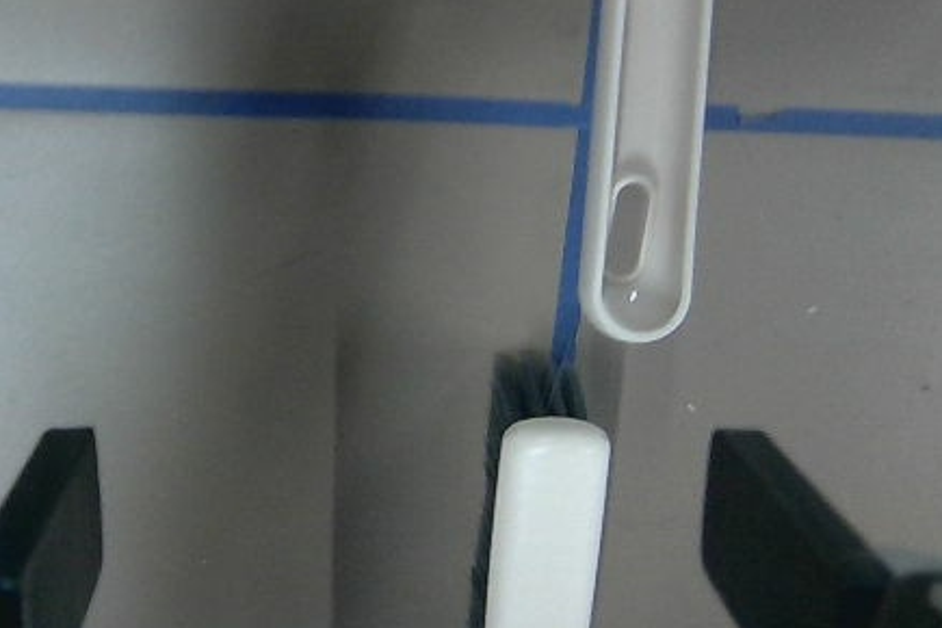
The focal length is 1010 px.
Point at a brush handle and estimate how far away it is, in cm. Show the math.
Location: (553, 466)
Endpoints: (489, 572), (595, 584)
Apparent size = √((595 − 489)² + (584 − 572)²) = 107 px
Physical size ≈ 3.8 cm
Distance = focal length × physical size ÷ apparent size = 1010 × 3.8 ÷ 107 = 35.9 cm
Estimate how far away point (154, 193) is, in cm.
37.3
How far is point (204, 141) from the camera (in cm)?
36.8
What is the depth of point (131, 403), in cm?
39.8
